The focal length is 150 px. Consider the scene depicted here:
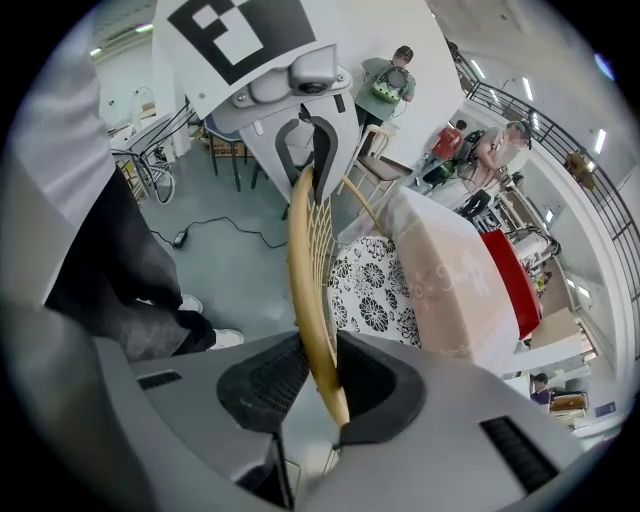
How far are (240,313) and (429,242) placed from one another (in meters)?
0.837

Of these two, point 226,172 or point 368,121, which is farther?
point 368,121

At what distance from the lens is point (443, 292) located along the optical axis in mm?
273

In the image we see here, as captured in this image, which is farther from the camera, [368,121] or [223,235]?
[368,121]

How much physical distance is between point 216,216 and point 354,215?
116.3cm

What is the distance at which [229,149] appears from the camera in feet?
3.750

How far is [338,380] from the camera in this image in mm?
93

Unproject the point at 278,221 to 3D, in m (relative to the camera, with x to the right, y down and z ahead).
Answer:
(-0.314, -0.248, 1.036)

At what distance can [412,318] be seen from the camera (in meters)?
0.401

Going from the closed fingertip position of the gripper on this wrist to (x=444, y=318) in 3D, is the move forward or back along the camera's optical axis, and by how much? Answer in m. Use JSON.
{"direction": "forward", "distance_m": 0.156}

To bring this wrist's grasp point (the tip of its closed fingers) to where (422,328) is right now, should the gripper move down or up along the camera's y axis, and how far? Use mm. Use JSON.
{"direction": "down", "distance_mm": 129}

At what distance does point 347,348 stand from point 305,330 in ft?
0.097

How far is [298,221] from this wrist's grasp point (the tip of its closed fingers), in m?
0.080

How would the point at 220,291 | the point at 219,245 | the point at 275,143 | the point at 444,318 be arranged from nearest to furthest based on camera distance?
the point at 275,143 → the point at 444,318 → the point at 220,291 → the point at 219,245

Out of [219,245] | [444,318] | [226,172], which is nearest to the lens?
[444,318]

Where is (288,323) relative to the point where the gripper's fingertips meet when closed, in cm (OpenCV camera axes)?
(-17.3, 30.1, 63.9)

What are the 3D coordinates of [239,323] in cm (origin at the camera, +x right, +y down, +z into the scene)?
(-41.5, 33.5, 66.2)

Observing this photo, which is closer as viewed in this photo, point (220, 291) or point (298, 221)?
point (298, 221)

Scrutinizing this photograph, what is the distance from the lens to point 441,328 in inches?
10.40

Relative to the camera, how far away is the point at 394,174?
3.945ft

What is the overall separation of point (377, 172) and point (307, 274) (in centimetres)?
129.7

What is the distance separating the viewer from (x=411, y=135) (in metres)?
2.004

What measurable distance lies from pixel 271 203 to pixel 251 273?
580 mm

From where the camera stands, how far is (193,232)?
2.618ft

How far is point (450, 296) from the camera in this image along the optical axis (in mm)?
259

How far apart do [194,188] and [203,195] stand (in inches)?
5.55

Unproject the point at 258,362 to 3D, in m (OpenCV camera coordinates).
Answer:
(-0.028, 0.047, 0.056)
